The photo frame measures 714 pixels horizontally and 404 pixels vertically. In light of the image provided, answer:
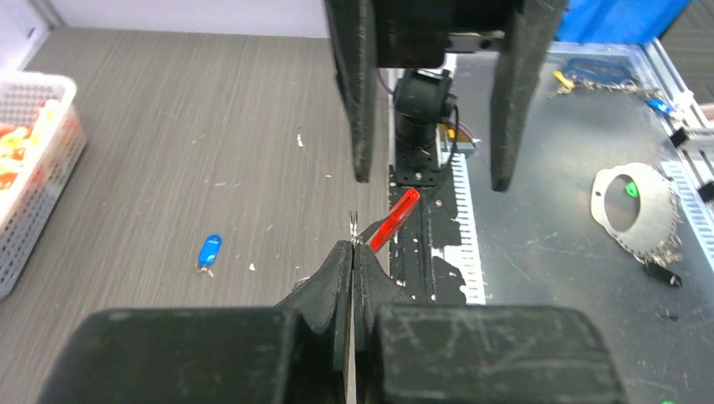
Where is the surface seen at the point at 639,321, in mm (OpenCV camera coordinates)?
(374, 155, 476)

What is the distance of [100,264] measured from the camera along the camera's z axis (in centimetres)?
50.2

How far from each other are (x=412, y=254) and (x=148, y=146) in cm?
47.2

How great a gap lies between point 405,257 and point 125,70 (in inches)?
25.59

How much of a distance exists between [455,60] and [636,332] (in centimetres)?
55.1

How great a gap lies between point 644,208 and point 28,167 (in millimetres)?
875

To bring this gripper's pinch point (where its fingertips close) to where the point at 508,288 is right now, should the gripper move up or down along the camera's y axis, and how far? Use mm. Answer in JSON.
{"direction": "down", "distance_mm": 97}

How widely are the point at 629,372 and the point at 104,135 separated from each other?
2.802 feet

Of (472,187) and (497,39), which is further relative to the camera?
(472,187)

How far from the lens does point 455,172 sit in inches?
23.38

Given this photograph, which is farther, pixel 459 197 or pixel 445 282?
pixel 459 197

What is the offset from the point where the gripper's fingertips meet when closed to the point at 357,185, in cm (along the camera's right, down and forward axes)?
(0.3, -4.8, 43.0)

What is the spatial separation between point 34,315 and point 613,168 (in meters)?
0.88

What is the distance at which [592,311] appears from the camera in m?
0.48

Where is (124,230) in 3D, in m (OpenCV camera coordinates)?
(-0.341, 0.038, 0.529)

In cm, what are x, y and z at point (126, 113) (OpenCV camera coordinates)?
(-41.2, -16.3, 64.6)

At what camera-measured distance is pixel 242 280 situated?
0.49 m

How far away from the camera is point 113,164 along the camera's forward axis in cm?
58.9

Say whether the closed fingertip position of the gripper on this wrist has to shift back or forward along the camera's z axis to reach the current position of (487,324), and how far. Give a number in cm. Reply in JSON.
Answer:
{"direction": "back", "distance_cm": 11.6}

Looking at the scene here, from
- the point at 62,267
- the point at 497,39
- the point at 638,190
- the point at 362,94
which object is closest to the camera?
the point at 362,94

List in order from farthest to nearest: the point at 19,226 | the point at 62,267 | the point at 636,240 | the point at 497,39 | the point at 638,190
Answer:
the point at 638,190
the point at 636,240
the point at 62,267
the point at 19,226
the point at 497,39

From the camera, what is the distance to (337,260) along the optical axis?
11.8cm

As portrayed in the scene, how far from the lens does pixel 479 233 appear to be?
0.54 m

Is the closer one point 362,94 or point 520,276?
point 362,94

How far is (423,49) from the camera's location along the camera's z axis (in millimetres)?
187

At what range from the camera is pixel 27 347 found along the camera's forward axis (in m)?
0.45

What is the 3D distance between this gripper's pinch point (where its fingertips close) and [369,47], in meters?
0.08
